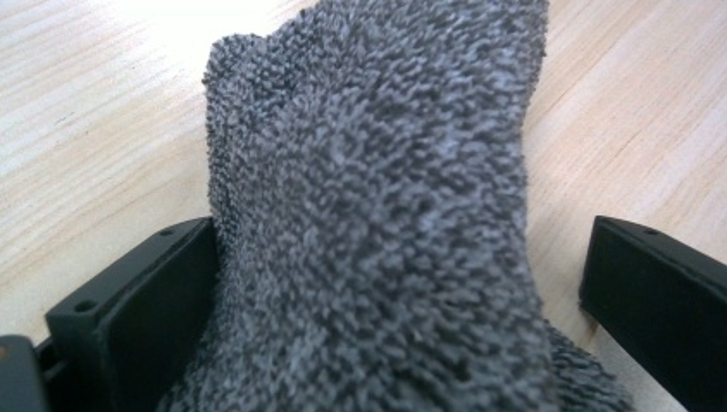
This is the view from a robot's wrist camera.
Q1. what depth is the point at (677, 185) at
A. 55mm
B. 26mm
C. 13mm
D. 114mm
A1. D. 114mm

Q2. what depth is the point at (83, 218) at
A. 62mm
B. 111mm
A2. B. 111mm

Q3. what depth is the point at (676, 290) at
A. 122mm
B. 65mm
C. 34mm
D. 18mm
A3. B. 65mm

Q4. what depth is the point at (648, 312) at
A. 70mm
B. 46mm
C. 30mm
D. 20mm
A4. A. 70mm

